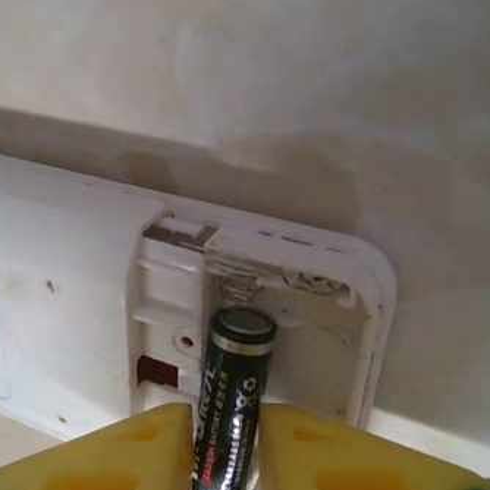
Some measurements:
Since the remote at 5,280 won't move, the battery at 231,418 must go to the left in the image to meet it.
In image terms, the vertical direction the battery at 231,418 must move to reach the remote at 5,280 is up.
